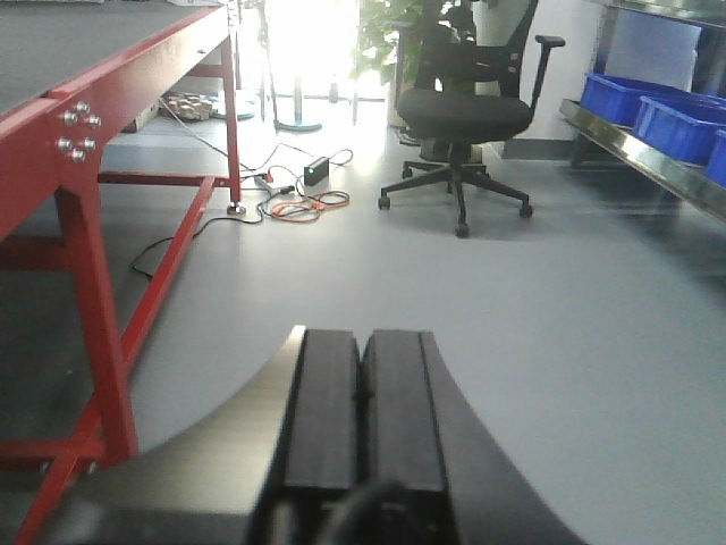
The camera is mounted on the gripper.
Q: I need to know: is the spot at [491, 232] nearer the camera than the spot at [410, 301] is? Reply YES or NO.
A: NO
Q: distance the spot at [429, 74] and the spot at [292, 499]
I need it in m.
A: Approximately 2.49 m.
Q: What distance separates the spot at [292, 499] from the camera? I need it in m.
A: About 0.08 m.
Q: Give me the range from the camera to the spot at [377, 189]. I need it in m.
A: I'd estimate 2.54 m.
